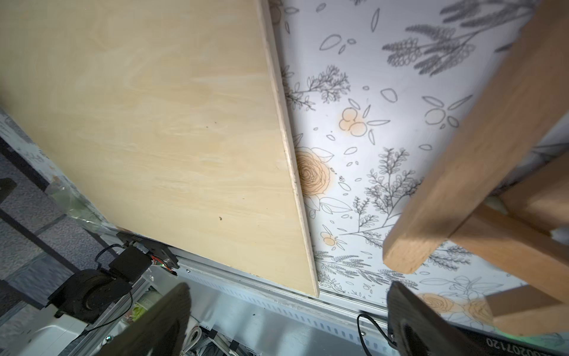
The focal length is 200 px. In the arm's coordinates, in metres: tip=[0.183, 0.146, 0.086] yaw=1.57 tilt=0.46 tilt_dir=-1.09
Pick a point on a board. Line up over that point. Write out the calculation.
Board: pixel (141, 89)
Going straight down, the gripper lands at: (330, 188)
Offset right in the image ≈ -0.151 m
Offset up in the image ≈ 0.055 m
Image right, in the arm's axes = (cos(yaw), sin(yaw)) = (cos(1.57), sin(1.57)) = (0.001, 1.000)
Image up, in the arm's axes = (-sin(yaw), cos(yaw)) = (-1.000, 0.001)
Move = offset right × image right + offset up × image up = -0.151 × (0.001, 1.000) + 0.055 × (-1.000, 0.001) = (-0.055, -0.151) m
Target = tip + move = (0.183, 0.146) + (-0.055, -0.151) = (0.128, -0.005) m
Length of the move = √((-0.055)² + (-0.151)²) = 0.161 m
Lined up before the move (within 0.02 m)? 0.161 ≥ 0.02, so no
